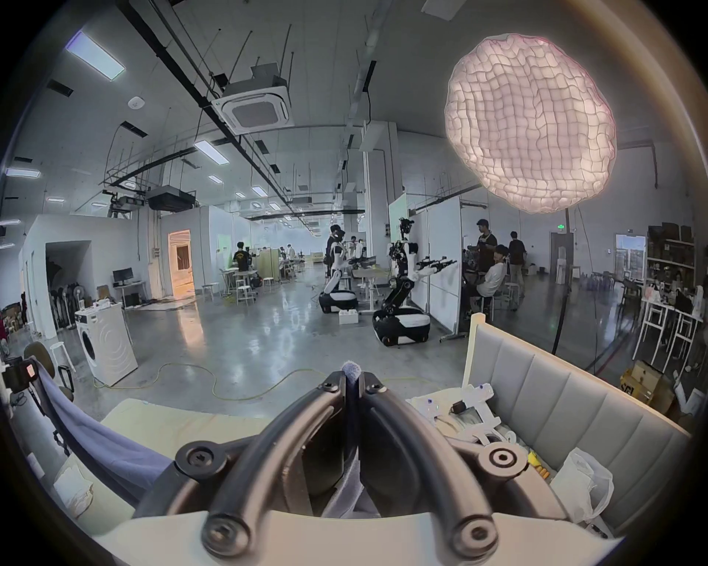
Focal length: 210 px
Input: What's the depth of the point at 395,267 in this frame in meters? No need to be exact. Number only.
Output: 2.7
Input: The point at 247,116 is how far from the camera in meters? No need to be exact. Number only.
Output: 2.1
Input: Determine whether the point at 422,144 is positioned farther from the camera than the point at 234,317. Write 1 for yes and 0 for no.
Output: 1
Input: How far from the camera would you say the point at 298,168 is in meters? No need to be exact. Number only.
Output: 7.1
